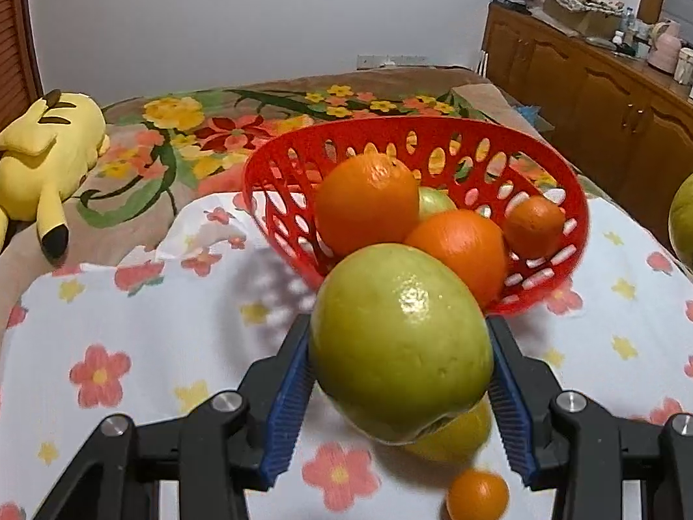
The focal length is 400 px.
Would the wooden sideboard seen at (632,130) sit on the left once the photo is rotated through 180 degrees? yes
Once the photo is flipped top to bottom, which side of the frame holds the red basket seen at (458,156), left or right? right
